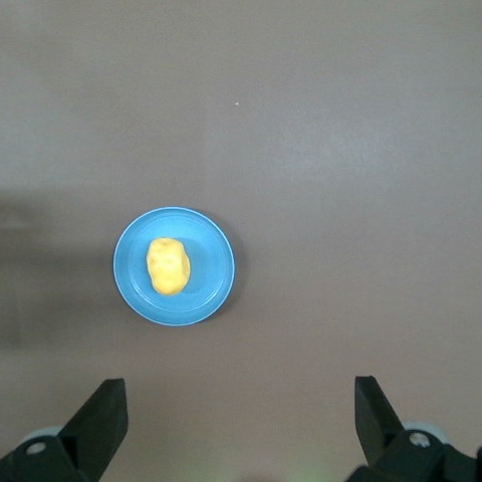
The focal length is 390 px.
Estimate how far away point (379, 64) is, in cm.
61.7
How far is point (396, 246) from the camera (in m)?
0.65
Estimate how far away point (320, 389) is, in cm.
68.3
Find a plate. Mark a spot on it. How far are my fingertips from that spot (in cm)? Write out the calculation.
Where the fingertips would meet: at (241, 384), depth ≈ 16.4 cm
Plate: at (209, 290), depth ≈ 65.4 cm
Ahead = object depth − fingertip depth = 65.4 − 16.4 = 49.0 cm
Right of the fingertips ≈ -8.5 cm
Down from the fingertips ≈ 2.1 cm
Straight-line distance = √(ahead² + right² + down²) = √(49.0² + (-8.5)² + 2.1²) = 49.8 cm
